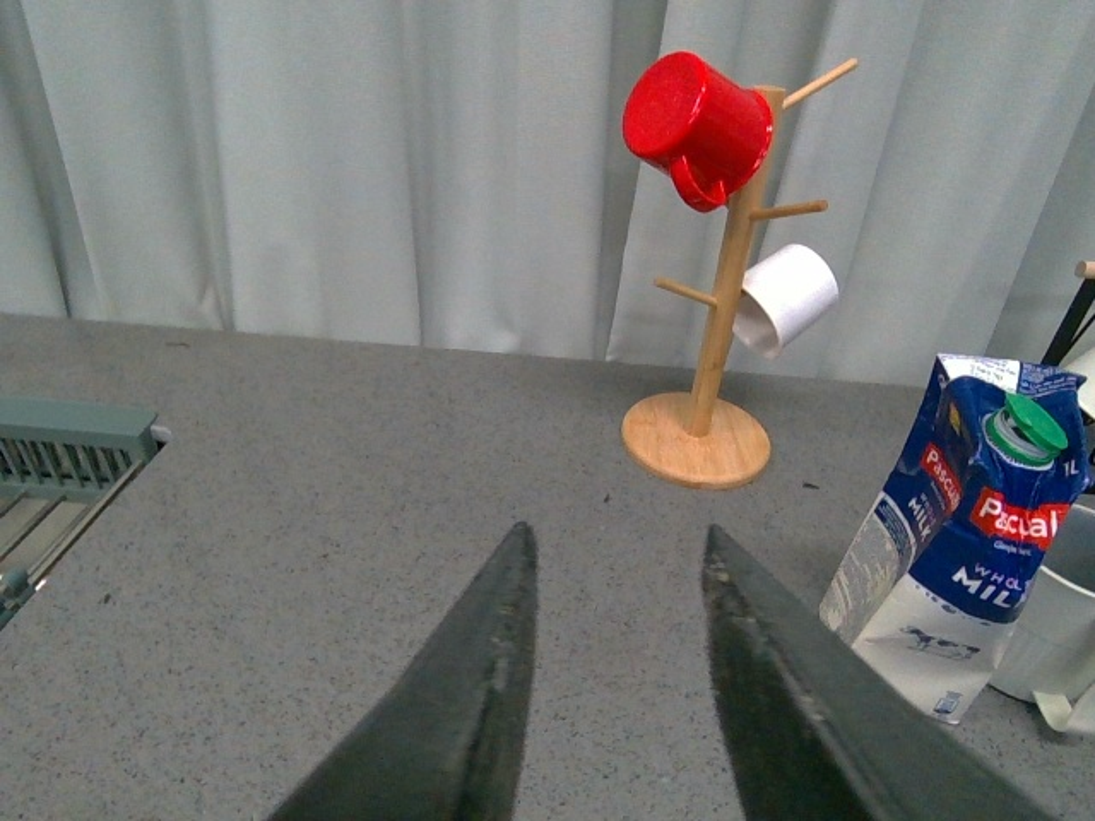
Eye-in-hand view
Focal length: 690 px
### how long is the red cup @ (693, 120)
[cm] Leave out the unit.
9.4

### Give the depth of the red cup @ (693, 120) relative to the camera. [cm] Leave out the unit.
39.7

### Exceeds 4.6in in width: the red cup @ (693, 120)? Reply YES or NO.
NO.

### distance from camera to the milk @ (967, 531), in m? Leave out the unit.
0.307

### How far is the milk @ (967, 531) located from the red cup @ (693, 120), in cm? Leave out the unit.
26.4

